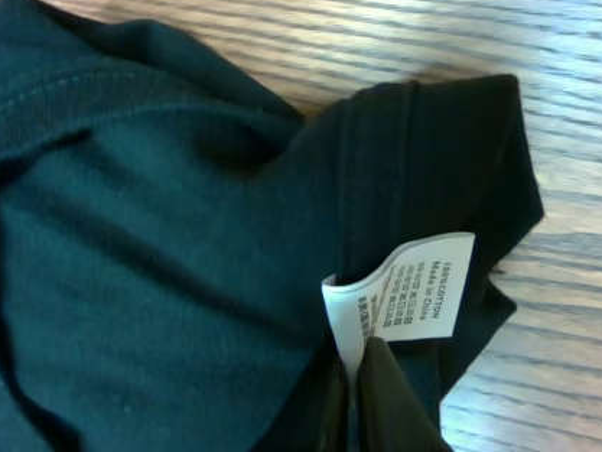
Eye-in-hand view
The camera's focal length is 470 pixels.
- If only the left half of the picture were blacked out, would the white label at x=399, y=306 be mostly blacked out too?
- no
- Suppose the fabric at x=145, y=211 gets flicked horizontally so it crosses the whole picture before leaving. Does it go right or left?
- right
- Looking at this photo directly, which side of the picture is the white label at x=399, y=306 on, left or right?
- right
